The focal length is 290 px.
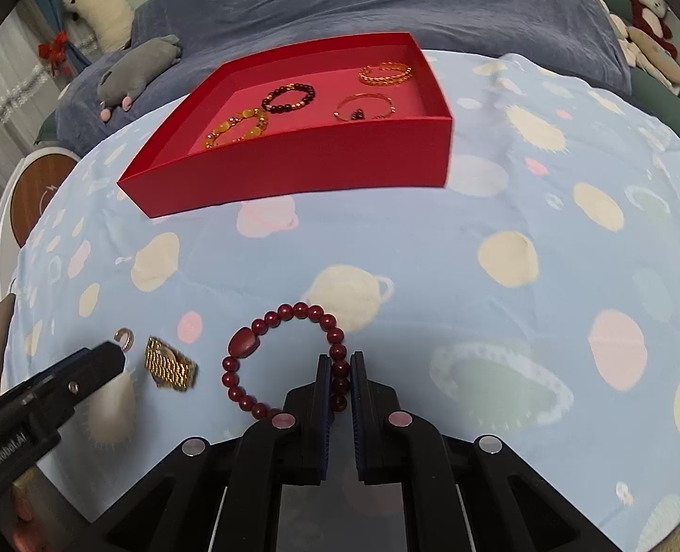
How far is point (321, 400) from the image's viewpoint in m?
0.087

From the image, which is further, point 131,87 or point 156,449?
point 131,87

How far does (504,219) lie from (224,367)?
174mm

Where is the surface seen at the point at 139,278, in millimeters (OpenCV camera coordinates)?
(-151, -1, 182)

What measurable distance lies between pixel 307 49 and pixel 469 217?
0.979 ft

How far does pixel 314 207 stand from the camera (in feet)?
0.583

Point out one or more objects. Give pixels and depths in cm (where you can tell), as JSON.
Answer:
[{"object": "red tray", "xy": [292, 164], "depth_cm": 16.4}, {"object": "gold chain bangle", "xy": [385, 73]}, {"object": "thin gold bangle", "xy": [363, 106]}, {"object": "grey plush toy", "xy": [137, 70]}, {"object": "dark blue blanket", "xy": [340, 9]}, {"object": "earring", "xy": [125, 338], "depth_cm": 15.7}]

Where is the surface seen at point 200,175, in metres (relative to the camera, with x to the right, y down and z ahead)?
(-0.094, -0.069, 0.173)

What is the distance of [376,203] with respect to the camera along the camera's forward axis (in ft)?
0.558

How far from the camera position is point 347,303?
14.1 centimetres

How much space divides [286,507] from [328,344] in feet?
0.263

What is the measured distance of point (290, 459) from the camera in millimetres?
63

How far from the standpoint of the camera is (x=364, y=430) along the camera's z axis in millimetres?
73

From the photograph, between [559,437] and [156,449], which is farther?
[156,449]

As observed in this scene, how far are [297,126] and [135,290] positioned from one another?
0.194 m

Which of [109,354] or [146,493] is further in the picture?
[109,354]

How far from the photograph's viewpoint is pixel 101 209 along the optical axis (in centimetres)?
26.2

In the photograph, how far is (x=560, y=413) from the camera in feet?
0.304
